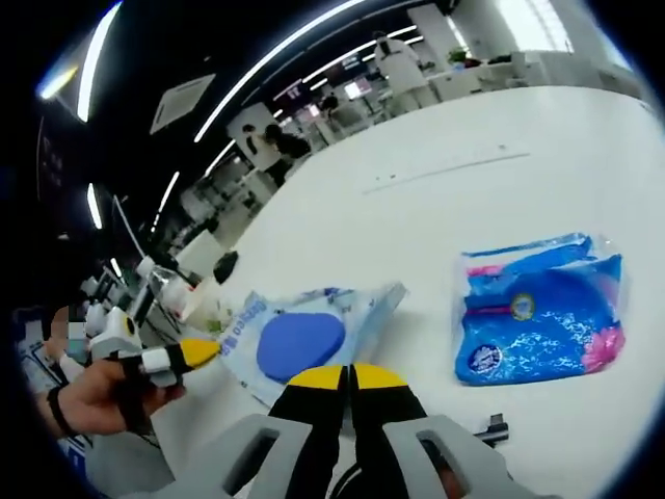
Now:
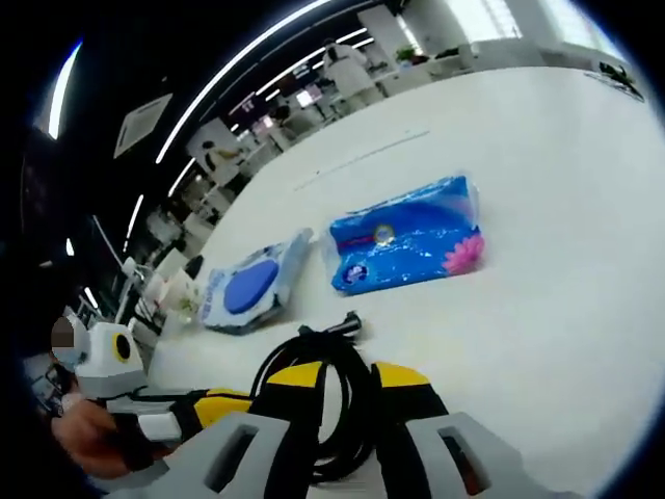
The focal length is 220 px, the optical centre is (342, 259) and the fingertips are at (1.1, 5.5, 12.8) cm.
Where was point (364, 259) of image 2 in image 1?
[495, 337]
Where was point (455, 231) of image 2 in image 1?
[595, 316]
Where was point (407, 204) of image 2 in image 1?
[556, 272]
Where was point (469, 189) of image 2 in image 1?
[622, 272]
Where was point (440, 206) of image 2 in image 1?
[586, 283]
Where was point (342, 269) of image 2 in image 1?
[468, 349]
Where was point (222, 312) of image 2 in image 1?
[253, 367]
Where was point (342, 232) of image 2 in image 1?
[476, 297]
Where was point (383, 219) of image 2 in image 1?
[525, 287]
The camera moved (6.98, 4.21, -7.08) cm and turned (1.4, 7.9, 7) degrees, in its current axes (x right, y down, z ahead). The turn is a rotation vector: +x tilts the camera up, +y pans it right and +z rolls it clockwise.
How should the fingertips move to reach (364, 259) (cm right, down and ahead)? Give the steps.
Match in image 1: (495, 337)
Lens distortion: too large to triangulate
Depth ≈ 19.3 cm
Right of the camera = (x - centre x) * depth / focal length = (364 - 342) * 19.3 / 220 = 1.9 cm
Down from the camera = (y - centre y) * depth / focal length = (259 - 259) * 19.3 / 220 = 0.0 cm
From the fingertips = (right, down, depth) - fingertips = (1.9, 0.0, 19.3) - (1.1, 5.5, 12.8) = (0.8, -5.5, 6.5) cm
Would the fingertips close on that exact spot? no
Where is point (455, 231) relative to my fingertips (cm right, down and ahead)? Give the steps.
Match in image 1: (595, 316)
Lens distortion: too large to triangulate
Depth ≈ 15.8 cm
Right of the camera ≈ 9.0 cm
Down from the camera ≈ -2.2 cm
From the fingertips = (right, down, depth) - fingertips = (9.0, -2.2, 15.8) - (1.1, 5.5, 12.8) = (7.9, -7.7, 3.0) cm
Would the fingertips close on that exact spot? no
